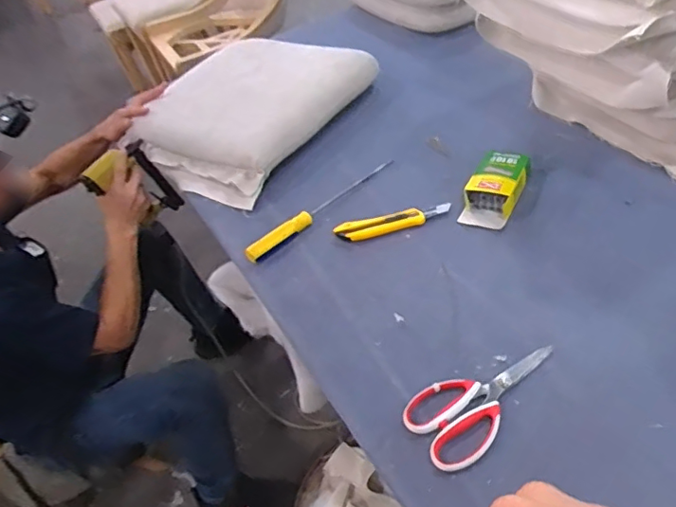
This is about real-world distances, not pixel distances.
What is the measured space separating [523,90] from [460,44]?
0.903 ft

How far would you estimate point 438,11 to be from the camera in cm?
131.7

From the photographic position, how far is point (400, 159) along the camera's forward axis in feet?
3.268

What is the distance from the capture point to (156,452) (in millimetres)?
1645

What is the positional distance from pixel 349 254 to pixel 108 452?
103.9 cm

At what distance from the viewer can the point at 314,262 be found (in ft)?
2.919

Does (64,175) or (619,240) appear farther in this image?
(64,175)

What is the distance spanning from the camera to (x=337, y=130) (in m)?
1.093

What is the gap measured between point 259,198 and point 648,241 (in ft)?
2.115

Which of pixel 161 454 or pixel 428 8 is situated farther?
pixel 161 454

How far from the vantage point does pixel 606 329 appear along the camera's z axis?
0.637m

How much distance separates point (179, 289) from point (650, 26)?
4.523ft

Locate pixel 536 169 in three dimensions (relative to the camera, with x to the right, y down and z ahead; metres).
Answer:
(0.342, -0.146, 0.904)

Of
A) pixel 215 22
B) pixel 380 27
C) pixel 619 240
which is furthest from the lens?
pixel 215 22

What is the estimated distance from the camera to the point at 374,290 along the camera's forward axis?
803 millimetres

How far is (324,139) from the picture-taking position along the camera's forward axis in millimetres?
1077

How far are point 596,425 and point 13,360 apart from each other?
147.7 cm

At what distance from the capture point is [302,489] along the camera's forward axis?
43.82 inches

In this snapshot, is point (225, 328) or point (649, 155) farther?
point (225, 328)

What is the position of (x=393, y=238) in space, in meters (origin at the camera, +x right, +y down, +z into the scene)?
(0.091, -0.024, 0.861)

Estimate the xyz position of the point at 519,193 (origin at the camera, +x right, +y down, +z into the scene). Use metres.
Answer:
(0.292, -0.096, 0.847)

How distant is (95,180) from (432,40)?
2.670 feet

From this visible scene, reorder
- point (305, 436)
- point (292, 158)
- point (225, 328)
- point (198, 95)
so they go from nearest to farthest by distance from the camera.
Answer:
point (292, 158)
point (198, 95)
point (305, 436)
point (225, 328)
